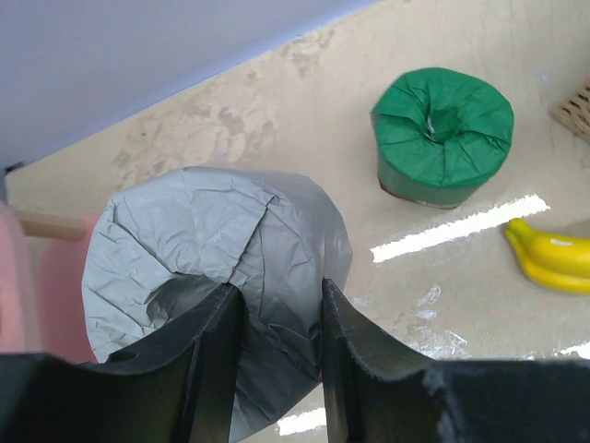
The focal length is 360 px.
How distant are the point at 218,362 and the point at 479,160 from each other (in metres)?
0.285

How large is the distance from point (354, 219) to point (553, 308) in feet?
0.752

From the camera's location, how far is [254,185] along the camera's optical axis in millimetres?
122

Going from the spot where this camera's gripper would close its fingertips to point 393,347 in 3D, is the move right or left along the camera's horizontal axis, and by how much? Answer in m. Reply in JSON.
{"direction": "right", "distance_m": 0.028}

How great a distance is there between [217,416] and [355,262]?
0.348m

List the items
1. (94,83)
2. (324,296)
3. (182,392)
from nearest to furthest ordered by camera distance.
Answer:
(182,392) → (324,296) → (94,83)

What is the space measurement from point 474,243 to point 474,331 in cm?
9.6

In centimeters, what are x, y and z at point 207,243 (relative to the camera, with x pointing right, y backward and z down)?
(-3.2, -12.4, 0.6)

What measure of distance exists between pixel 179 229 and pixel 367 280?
32.4cm

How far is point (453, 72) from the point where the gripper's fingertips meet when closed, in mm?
272

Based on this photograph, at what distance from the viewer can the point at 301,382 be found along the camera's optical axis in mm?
127

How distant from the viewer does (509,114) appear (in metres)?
0.303

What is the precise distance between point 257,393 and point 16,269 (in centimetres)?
29.2

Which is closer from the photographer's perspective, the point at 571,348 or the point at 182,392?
the point at 182,392

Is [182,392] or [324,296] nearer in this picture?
[182,392]

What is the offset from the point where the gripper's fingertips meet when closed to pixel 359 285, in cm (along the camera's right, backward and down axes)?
(7.7, -27.4, 4.7)

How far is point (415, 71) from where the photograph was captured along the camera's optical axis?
1.070 feet

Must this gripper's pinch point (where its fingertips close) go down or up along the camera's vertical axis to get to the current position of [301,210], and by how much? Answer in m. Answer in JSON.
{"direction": "up", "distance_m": 0.029}

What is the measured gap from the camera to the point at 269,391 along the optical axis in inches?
5.04

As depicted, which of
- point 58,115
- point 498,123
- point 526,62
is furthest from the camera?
point 58,115

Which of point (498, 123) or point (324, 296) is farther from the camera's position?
point (498, 123)

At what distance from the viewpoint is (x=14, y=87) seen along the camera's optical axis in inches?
17.75

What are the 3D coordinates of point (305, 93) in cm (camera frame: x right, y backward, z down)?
(0.6, -47.1, -17.2)

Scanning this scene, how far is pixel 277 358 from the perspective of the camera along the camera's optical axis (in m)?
0.127

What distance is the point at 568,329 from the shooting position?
1.198ft

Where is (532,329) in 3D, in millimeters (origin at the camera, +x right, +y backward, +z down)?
(243, -373, 111)

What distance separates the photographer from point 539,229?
38.3 cm
